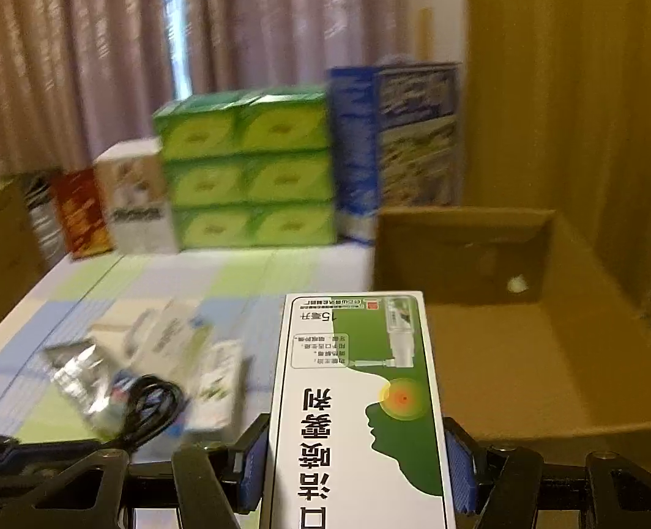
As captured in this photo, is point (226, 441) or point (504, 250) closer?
point (226, 441)

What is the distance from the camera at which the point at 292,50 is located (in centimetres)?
146.4

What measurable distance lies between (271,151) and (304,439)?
0.586 m

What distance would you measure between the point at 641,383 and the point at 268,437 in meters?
0.296

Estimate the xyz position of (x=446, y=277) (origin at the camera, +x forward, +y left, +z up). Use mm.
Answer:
(537, -144, -14)

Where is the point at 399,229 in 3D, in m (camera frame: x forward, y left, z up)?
(0.516, -0.083, 0.041)

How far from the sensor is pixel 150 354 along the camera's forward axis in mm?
428

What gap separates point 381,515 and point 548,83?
80.8 cm

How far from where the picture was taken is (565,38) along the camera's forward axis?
65.8 cm

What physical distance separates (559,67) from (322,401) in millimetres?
795

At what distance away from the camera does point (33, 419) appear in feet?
1.399

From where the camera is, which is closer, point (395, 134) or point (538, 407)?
point (538, 407)

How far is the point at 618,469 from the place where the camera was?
0.231ft

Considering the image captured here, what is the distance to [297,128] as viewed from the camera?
2.089ft

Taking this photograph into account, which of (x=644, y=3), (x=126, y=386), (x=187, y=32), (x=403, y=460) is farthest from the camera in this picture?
(x=187, y=32)

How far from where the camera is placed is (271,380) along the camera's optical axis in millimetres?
468

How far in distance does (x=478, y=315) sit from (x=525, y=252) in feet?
0.314

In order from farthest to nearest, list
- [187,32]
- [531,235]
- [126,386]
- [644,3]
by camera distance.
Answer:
[187,32], [644,3], [531,235], [126,386]

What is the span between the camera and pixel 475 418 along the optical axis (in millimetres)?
394

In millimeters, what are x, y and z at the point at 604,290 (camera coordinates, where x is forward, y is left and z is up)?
(349, -244, -17)

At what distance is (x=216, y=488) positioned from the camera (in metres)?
0.075

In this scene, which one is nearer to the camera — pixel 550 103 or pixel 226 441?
pixel 226 441

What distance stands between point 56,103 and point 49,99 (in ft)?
0.149
